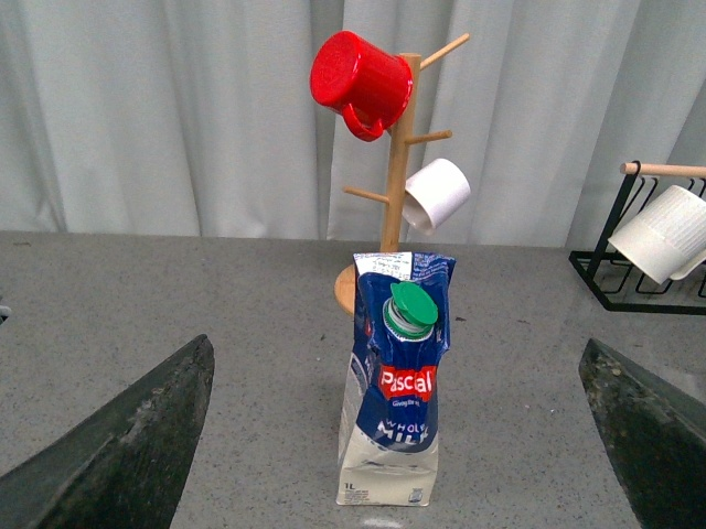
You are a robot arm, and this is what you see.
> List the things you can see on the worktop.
There is a carton, a wooden mug stand holding two mugs, and a black rack with a white cup.
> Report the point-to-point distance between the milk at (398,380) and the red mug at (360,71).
Around 10.4 in, point to point.
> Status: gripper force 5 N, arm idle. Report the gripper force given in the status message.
The gripper force is 5 N.
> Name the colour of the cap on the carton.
Green.
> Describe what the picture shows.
A blue and white milk carton stands on a grey surface in front of a wooden mug tree with a red mug and a white mug, with a black rack to the right and a pale curtain behind.
